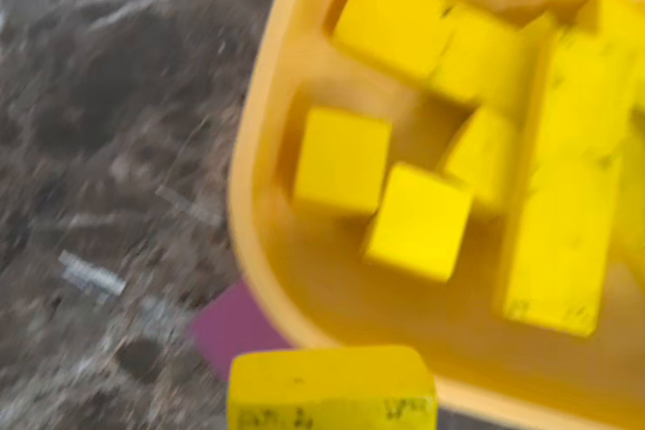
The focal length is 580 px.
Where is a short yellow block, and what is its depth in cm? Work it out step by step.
Position in the image: (344, 145)
Edge pixels: (333, 211), (351, 112)
Apparent size = √((351 - 333)² + (211 - 112)²) = 101 px
Physical size ≈ 3.3 cm
Depth = focal length · physical size / apparent size = 580 · 3.3 / 101 = 19.0 cm
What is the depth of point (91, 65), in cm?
23.1
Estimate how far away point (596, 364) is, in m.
0.224
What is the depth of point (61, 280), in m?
0.216
